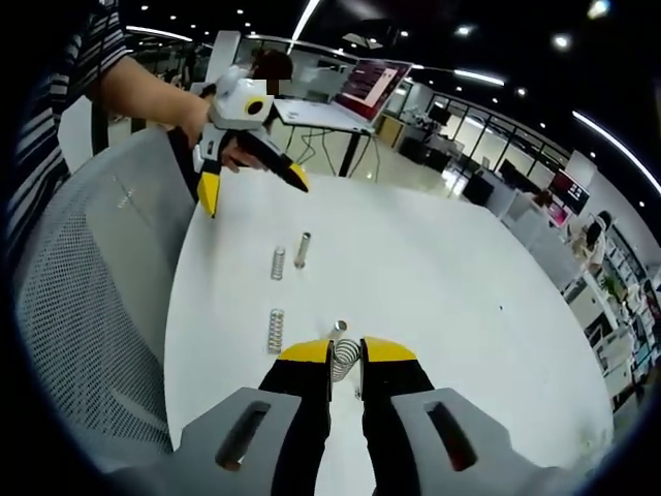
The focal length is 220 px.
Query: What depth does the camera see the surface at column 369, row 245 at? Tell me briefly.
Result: In this image, the depth of the surface at column 369, row 245 is roughly 405 millimetres.
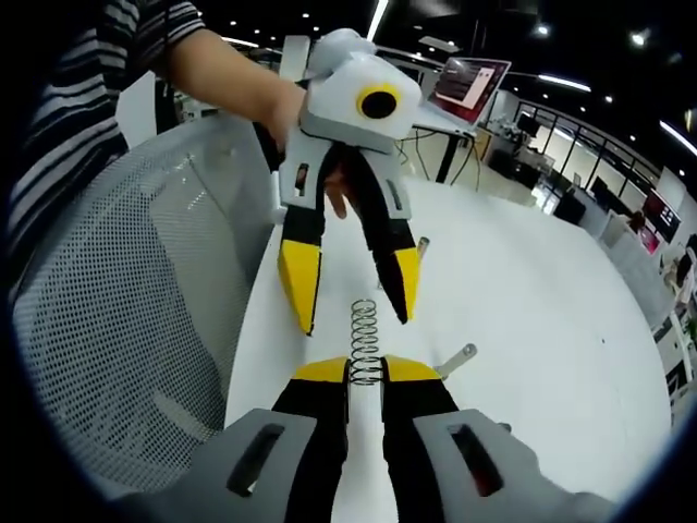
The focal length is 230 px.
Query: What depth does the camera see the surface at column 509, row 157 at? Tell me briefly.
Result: In this image, the depth of the surface at column 509, row 157 is roughly 3609 millimetres.
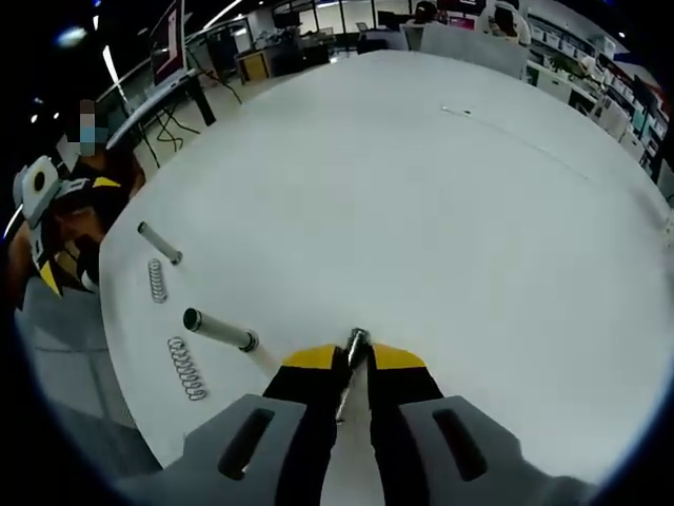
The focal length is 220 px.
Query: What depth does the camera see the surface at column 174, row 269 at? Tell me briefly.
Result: In this image, the depth of the surface at column 174, row 269 is roughly 179 millimetres.
